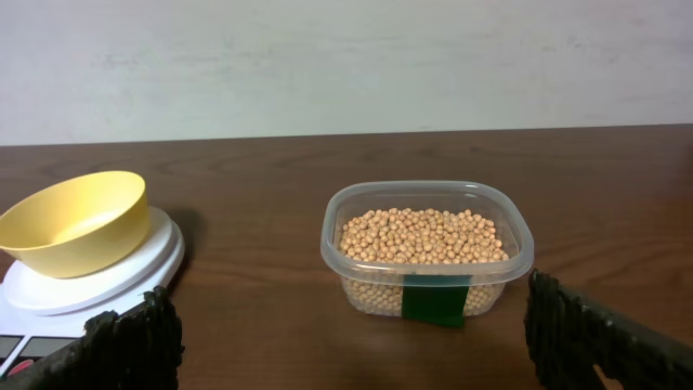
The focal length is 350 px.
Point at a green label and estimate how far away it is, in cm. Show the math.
Pixel: (431, 303)
Edge pixels: (403, 298), (465, 302)
Apparent size = √((465 - 403)² + (302 - 298)²) = 62 px
True size ≈ 4.5 cm
Depth = focal length × true size / apparent size = 350 × 4.5 / 62 = 25.4 cm
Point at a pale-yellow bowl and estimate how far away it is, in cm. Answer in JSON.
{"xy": [76, 207], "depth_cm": 35.0}
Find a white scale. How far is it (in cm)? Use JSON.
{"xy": [49, 304], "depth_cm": 28.8}
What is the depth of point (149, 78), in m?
0.58
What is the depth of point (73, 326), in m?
0.28
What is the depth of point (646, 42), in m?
0.52
